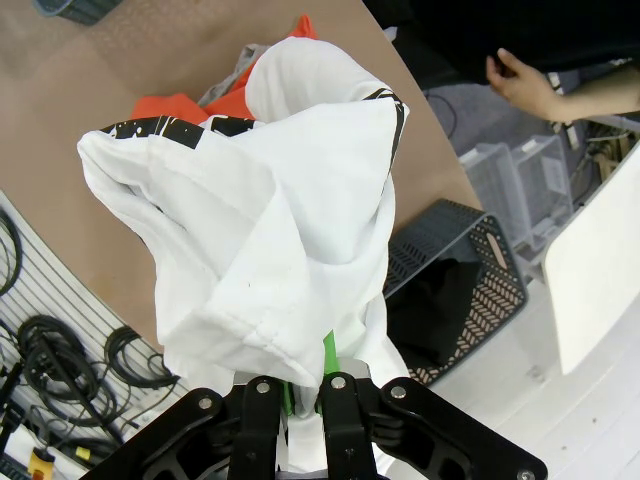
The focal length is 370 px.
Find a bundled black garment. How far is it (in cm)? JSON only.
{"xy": [427, 312], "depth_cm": 47.6}
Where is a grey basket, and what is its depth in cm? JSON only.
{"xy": [452, 230], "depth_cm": 49.5}
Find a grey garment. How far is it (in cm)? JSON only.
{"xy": [214, 92], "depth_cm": 42.7}
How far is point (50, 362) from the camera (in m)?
0.638
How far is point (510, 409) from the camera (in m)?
1.446
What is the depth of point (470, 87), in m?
1.433
